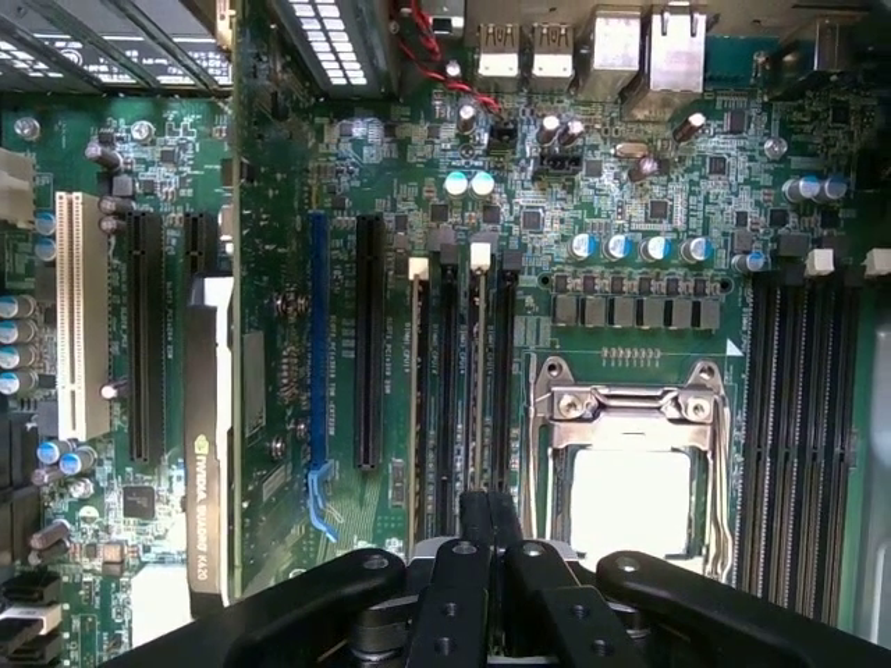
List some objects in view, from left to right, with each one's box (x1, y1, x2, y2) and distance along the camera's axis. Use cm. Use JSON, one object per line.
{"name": "green motherboard", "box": [1, 6, 881, 668], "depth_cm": 17.2}
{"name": "silver capacitor", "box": [29, 519, 71, 551], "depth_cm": 20.1}
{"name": "white pci slot", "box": [56, 192, 110, 441], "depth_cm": 18.6}
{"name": "silver capacitor", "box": [58, 445, 97, 476], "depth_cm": 19.7}
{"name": "silver capacitor", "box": [85, 142, 123, 171], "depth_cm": 19.1}
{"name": "silver capacitor", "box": [97, 195, 135, 216], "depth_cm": 18.9}
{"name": "black ram slot", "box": [127, 212, 166, 463], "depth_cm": 19.4}
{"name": "black ram slot", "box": [182, 213, 219, 280], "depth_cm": 19.4}
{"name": "blue pcie slot", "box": [308, 212, 337, 541], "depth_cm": 19.8}
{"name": "black pcie slot", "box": [354, 214, 386, 470], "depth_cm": 19.4}
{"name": "black pcie slot", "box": [434, 245, 461, 536], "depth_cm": 20.1}
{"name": "silver capacitor", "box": [457, 104, 479, 134], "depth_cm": 18.7}
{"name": "black pcie slot", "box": [490, 250, 522, 491], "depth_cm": 19.1}
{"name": "silver capacitor", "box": [536, 114, 561, 146], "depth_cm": 18.5}
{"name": "silver capacitor", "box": [558, 120, 585, 146], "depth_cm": 18.6}
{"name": "silver capacitor", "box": [628, 156, 659, 182], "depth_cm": 18.7}

